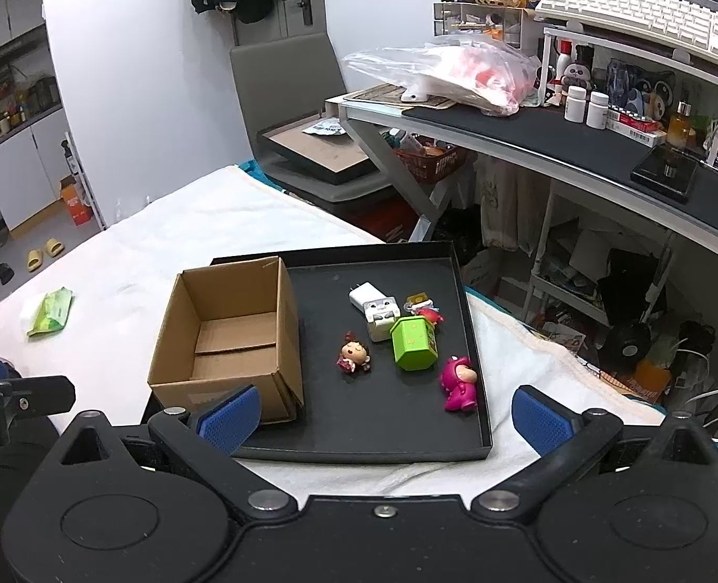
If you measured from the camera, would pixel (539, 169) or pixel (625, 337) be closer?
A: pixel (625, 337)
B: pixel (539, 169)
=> B
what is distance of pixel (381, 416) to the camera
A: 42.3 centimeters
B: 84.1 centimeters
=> A
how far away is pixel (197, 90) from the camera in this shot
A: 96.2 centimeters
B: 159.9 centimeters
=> B
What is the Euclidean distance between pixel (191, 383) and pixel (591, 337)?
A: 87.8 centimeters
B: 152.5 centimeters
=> A
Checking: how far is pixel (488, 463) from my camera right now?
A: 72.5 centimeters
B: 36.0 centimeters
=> B
